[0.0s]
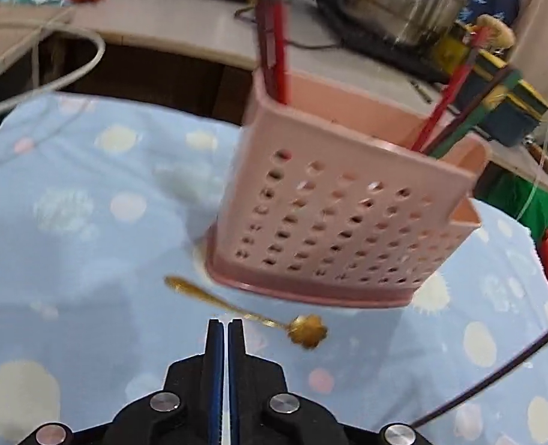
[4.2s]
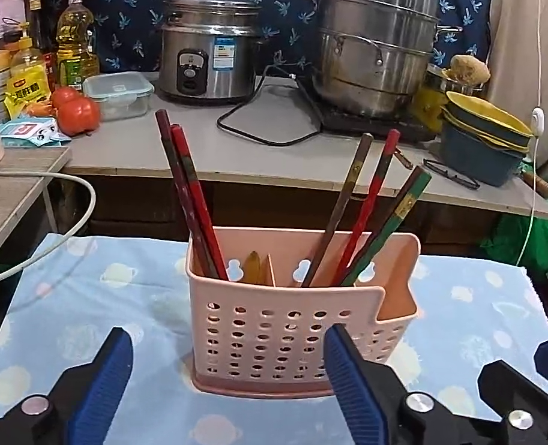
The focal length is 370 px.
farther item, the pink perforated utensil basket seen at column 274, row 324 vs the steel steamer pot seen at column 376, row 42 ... The steel steamer pot.
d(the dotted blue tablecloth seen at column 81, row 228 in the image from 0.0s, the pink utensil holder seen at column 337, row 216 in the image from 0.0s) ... 189 millimeters.
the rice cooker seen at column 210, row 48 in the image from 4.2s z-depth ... 743 millimeters.
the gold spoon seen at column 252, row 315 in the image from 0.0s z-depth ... 259 millimeters.
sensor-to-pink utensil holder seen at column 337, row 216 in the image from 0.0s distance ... 222 millimeters.
